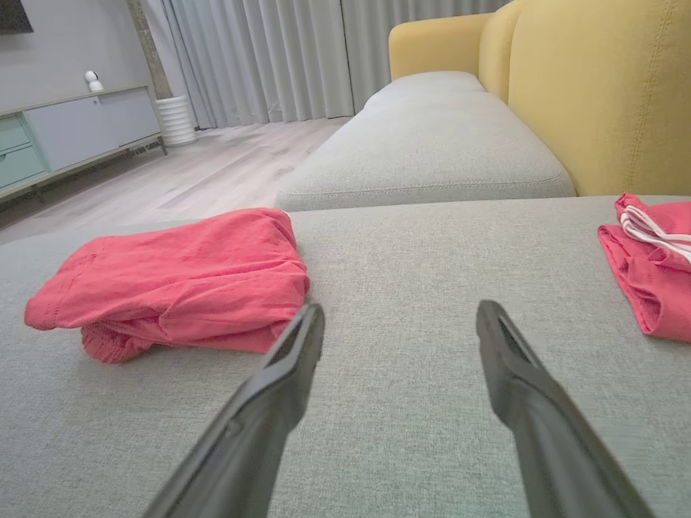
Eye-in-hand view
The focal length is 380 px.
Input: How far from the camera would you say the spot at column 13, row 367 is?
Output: Approximately 29.5 cm
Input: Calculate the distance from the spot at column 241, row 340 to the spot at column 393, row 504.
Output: Approximately 14.1 cm
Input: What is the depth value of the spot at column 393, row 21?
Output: Approximately 343.9 cm
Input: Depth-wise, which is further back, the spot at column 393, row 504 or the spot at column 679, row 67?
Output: The spot at column 679, row 67
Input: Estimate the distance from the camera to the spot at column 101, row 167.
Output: Approximately 319.0 cm
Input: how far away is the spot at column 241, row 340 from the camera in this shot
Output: Approximately 25.6 cm
